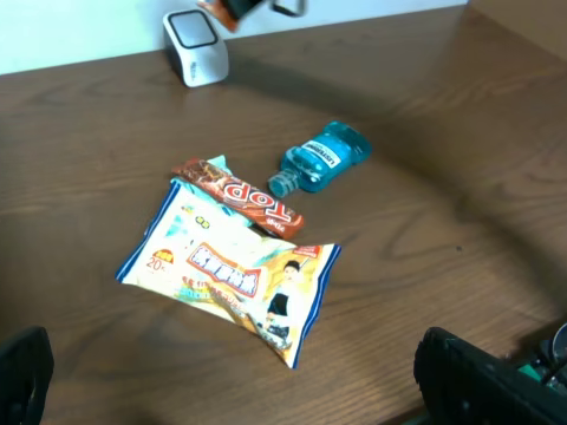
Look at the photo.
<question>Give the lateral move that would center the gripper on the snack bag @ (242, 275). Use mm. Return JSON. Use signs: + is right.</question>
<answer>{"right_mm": 13}</answer>
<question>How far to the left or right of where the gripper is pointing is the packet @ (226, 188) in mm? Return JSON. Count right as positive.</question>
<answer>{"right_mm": -6}</answer>
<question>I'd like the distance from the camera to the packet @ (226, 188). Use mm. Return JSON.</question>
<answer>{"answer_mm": 486}</answer>
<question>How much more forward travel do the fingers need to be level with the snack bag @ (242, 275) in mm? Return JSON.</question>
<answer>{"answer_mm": 277}</answer>
